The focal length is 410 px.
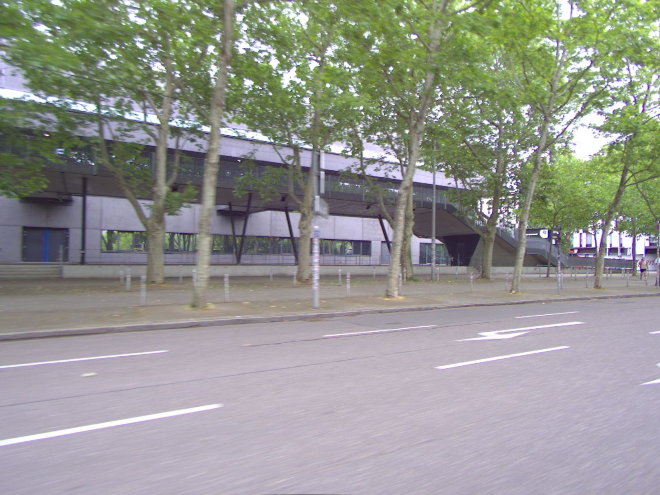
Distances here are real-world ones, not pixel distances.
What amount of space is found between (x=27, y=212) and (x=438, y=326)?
32.8 meters

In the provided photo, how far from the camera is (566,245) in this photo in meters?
76.2

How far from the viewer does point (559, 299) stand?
16.2 m

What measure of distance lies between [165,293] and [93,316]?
464 cm

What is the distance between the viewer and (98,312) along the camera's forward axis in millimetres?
9861

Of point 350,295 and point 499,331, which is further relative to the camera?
point 350,295

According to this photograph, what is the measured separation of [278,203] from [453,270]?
14948 mm

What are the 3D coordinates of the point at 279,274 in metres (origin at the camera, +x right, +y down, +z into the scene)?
(-3.24, 1.65, 25.67)

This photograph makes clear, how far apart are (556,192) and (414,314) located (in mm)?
25727

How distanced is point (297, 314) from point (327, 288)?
612cm

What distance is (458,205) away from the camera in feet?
103

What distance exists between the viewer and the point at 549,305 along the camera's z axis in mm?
13772

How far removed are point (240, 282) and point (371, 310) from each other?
876cm

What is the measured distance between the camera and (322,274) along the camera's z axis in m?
26.5

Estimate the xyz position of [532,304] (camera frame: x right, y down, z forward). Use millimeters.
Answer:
(6905, 1869, 14270)

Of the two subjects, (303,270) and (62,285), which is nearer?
(62,285)

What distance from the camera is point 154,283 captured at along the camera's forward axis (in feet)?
55.1

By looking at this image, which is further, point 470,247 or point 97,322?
point 470,247

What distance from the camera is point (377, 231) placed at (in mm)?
47340

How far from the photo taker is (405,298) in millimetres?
14744

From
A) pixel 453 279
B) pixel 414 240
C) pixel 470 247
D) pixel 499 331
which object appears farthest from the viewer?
pixel 414 240

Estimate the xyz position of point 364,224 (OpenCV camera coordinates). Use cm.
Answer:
(387, -252, 4645)

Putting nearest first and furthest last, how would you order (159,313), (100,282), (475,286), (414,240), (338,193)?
1. (159,313)
2. (100,282)
3. (475,286)
4. (338,193)
5. (414,240)
